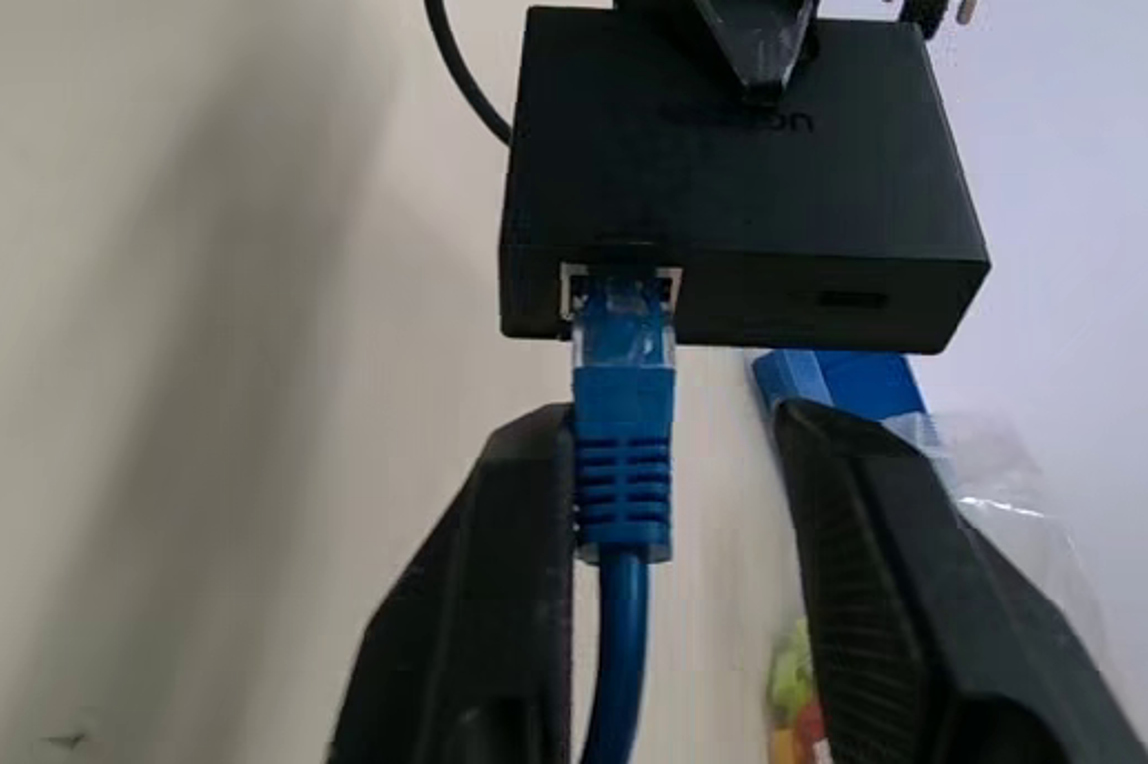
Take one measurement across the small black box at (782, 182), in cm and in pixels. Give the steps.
True span ≈ 5.8 cm
Opposite edges: (510, 171), (967, 190)
Span in the image = √((967 − 510)² + (190 − 171)²) = 457 px
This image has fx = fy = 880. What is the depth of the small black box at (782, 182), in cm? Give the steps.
Depth = focal length × true span / span in the image = 880 × 5.8 / 457 = 11.2 cm
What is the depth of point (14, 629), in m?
0.10
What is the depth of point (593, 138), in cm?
11.0
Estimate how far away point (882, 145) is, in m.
0.11
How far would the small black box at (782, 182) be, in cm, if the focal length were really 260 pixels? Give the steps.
Depth = focal length × true span / span in the image = 260 × 5.8 / 457 = 3.3 cm
